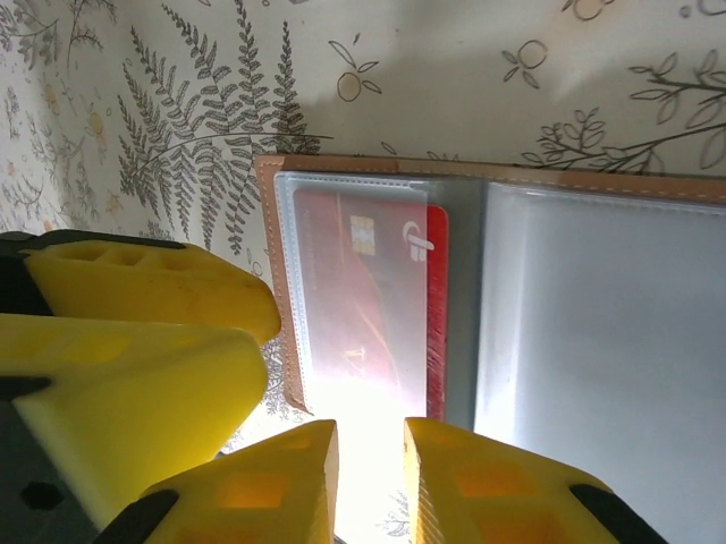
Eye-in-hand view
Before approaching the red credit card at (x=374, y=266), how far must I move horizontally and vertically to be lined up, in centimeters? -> 0.2 to the right; 1.9 up
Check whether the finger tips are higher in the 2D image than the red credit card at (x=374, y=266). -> no
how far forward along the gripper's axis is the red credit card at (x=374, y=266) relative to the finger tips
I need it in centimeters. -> 4.6
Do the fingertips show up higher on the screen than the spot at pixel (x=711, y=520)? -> yes
